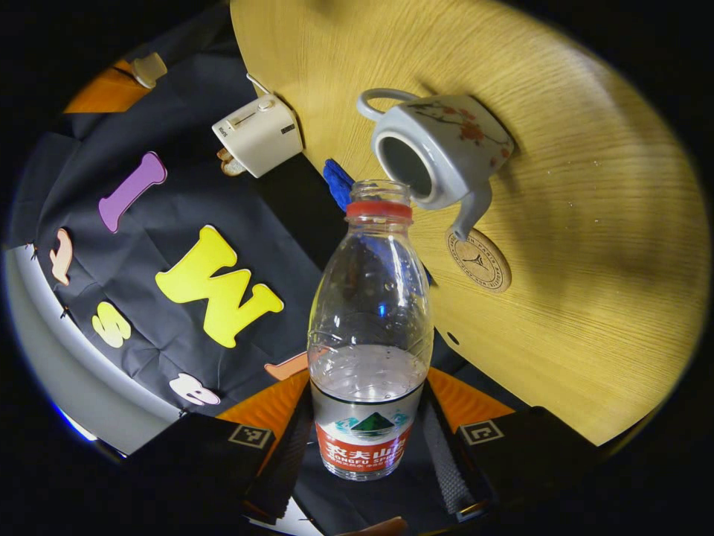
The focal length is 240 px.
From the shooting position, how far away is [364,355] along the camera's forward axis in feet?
0.296

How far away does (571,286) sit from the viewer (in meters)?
0.135

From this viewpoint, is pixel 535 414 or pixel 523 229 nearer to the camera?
pixel 535 414

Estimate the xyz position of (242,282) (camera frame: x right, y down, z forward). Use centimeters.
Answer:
(-31.3, 4.3, 59.9)

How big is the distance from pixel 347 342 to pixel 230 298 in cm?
62.4

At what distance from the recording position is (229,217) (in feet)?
1.843

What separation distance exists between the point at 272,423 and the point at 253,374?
762mm

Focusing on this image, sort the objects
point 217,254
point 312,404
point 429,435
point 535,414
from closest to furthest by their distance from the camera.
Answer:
point 535,414 < point 429,435 < point 312,404 < point 217,254

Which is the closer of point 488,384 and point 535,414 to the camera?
point 535,414

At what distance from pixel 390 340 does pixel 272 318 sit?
61.9 cm

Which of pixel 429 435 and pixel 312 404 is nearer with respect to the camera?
pixel 429 435

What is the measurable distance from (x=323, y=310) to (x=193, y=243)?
0.650 meters

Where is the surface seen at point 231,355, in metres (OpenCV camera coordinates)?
(-0.410, 0.317, 0.648)

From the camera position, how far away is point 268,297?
0.618m

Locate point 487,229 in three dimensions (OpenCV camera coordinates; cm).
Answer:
(12.3, -4.2, 19.9)

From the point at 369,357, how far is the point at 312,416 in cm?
6.2

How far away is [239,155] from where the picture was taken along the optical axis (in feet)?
1.201

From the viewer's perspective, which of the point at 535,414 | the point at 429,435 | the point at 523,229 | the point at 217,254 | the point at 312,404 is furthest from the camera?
the point at 217,254

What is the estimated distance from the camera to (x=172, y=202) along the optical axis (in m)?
0.510

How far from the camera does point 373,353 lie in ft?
0.296

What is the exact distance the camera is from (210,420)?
6.1 cm

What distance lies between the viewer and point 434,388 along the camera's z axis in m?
0.102

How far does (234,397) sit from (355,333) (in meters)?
0.922
